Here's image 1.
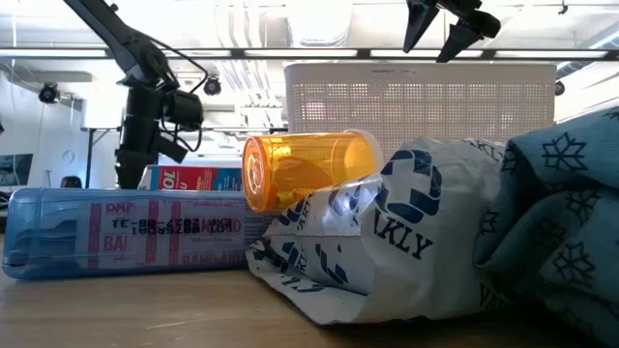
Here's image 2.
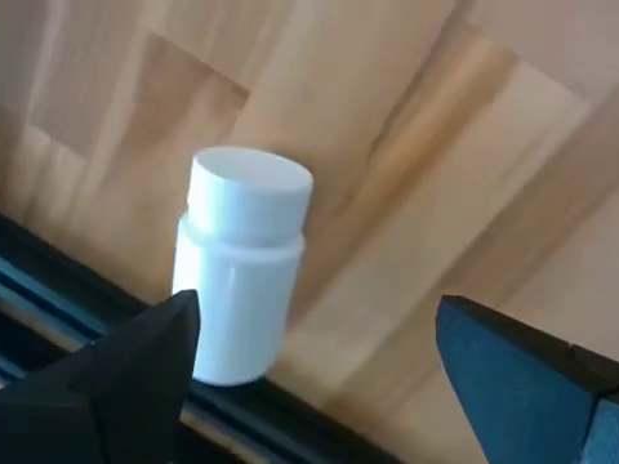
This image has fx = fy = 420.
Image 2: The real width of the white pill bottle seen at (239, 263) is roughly 1.5in.
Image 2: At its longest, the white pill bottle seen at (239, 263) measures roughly 3.1in.
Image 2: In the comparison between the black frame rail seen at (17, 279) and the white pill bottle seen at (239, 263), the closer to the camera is the white pill bottle.
